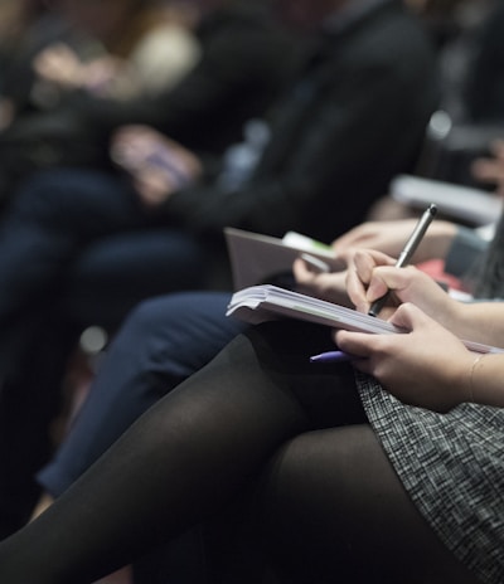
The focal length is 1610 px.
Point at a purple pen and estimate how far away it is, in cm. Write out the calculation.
Position in the image: (332, 356)
Endpoints: (310, 358), (354, 356)
Size in the image = sqrt((354 - 310)**2 + (358 - 356)**2) = 44 px
True size ~ 4.7 cm
Depth = focal length * true size / size in the image = 1610 * 4.7 / 44 = 172.0 cm
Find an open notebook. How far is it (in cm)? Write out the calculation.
Position in the image: (270, 254)
Endpoints: (229, 258), (332, 251)
Size in the image = sqrt((332 - 229)**2 + (258 - 251)**2) = 103 px
True size ~ 12.6 cm
Depth = focal length * true size / size in the image = 1610 * 12.6 / 103 = 197.0 cm
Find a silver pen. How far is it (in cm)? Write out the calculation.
Position in the image: (408, 251)
Endpoints: (372, 315), (434, 204)
Size in the image = sqrt((434 - 372)**2 + (315 - 204)**2) = 127 px
True size ~ 14.5 cm
Depth = focal length * true size / size in the image = 1610 * 14.5 / 127 = 183.8 cm
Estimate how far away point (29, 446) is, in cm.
258.7
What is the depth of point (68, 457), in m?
1.975
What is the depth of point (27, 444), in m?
2.588
